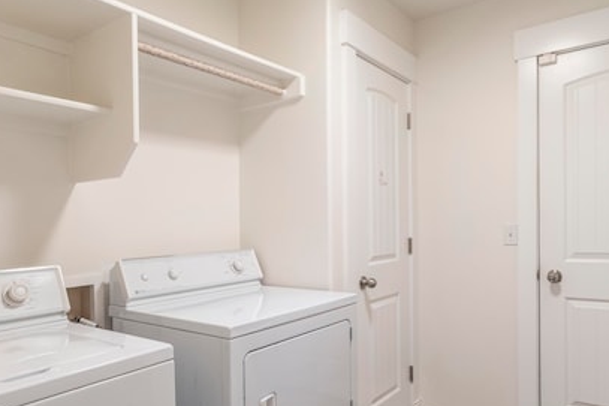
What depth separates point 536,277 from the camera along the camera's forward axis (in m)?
2.26

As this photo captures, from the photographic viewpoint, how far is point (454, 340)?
252cm

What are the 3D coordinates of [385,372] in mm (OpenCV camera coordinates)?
(427, 894, 2346)

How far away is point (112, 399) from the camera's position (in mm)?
1030

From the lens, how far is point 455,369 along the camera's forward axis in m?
2.50

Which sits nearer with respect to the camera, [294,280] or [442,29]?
[294,280]

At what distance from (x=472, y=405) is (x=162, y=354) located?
77.3 inches

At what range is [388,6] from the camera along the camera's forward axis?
252 cm

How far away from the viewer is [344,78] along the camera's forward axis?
7.00ft

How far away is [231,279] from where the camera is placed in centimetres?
198

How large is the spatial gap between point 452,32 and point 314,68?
98 centimetres

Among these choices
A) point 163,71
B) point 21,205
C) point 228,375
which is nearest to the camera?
point 228,375

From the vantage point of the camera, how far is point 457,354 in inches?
98.4

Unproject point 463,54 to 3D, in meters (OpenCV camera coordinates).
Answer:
(0.87, -0.80, 2.58)

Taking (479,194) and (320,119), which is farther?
(479,194)

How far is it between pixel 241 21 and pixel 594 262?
2097mm

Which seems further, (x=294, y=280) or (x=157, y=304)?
(x=294, y=280)

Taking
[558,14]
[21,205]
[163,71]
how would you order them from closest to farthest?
1. [21,205]
2. [163,71]
3. [558,14]

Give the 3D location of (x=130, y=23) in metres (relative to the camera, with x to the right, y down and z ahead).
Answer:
(-0.55, -0.56, 1.53)

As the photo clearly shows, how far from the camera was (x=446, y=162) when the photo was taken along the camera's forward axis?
2601 millimetres

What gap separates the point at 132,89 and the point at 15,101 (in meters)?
0.32

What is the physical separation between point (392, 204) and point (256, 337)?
133 centimetres

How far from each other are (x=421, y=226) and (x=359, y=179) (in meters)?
0.67
